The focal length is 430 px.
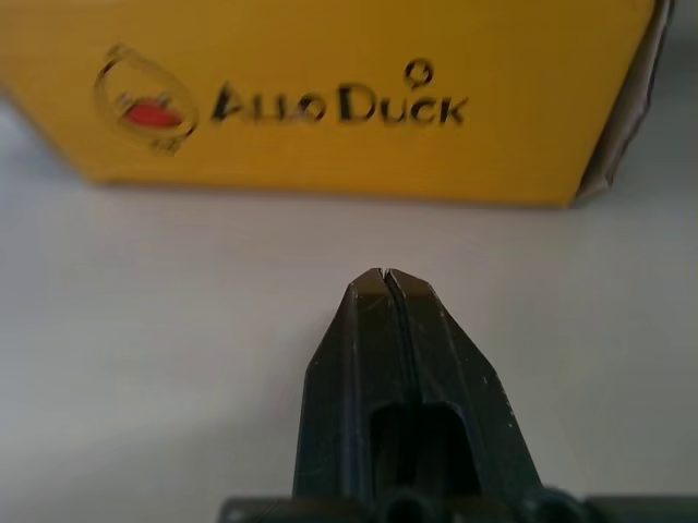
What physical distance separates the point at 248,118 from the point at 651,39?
0.327 ft

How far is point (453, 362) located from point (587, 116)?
0.077 metres

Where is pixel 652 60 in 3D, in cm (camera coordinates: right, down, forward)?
(6.7, -4.5, 9.4)

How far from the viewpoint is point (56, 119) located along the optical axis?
138 millimetres

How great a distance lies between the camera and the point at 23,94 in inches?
5.17

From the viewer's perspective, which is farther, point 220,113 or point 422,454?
point 220,113

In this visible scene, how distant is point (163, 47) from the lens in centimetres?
11.0

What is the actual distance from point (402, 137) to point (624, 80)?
0.053 meters

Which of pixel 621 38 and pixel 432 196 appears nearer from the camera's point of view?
pixel 621 38

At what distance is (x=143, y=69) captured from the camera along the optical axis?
11.7cm

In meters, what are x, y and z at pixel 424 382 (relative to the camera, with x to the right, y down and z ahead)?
(0.011, 0.017, 0.062)

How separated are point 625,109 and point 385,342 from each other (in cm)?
8.6

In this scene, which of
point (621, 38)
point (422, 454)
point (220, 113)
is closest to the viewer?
point (422, 454)

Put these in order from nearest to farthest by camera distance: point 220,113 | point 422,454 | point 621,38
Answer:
point 422,454
point 621,38
point 220,113

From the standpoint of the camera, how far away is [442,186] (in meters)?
0.130

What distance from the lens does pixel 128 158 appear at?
14.8 cm

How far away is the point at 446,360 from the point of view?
6.5cm

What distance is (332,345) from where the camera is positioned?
0.071m

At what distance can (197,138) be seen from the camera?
13.5cm

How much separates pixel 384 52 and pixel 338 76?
13mm

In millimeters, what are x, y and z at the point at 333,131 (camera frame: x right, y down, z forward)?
(-5, -37, 122)
